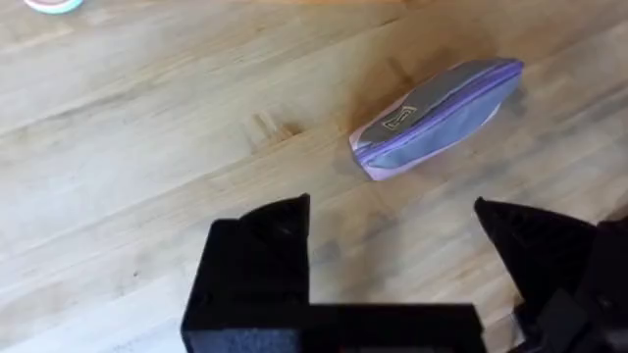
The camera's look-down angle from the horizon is 80°.
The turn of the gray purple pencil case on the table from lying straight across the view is 30°.
